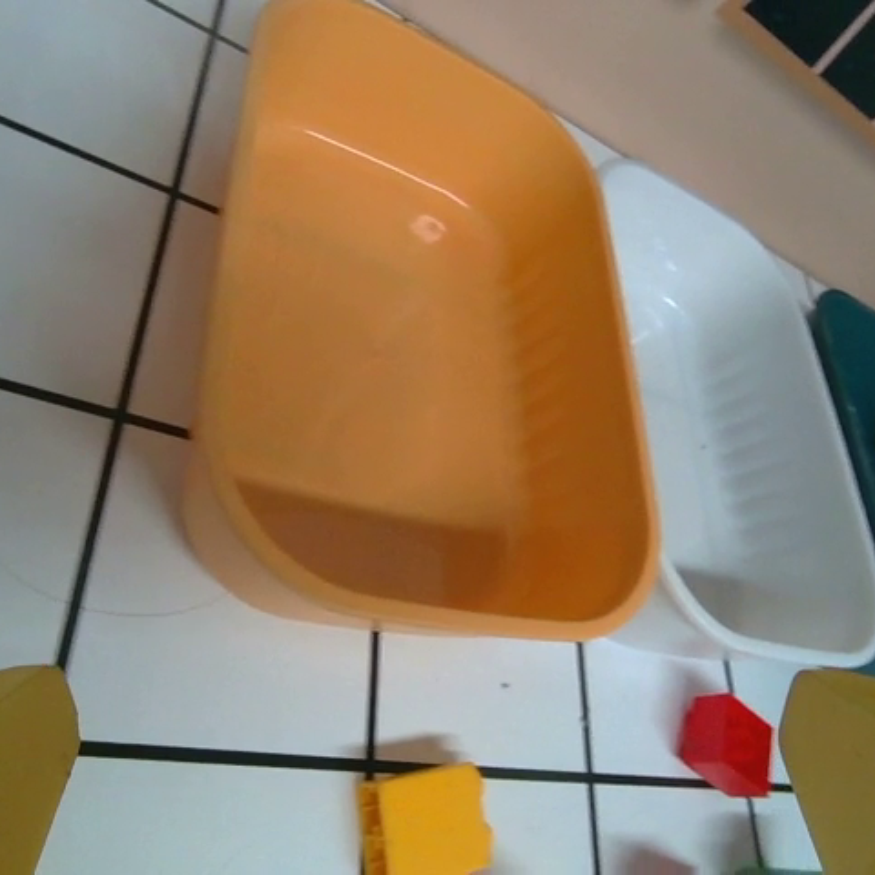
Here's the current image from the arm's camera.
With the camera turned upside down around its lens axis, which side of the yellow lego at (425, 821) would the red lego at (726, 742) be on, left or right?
Left.
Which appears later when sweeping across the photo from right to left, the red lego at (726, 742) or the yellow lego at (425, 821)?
The yellow lego.
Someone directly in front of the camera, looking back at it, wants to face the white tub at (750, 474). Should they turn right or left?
Left.
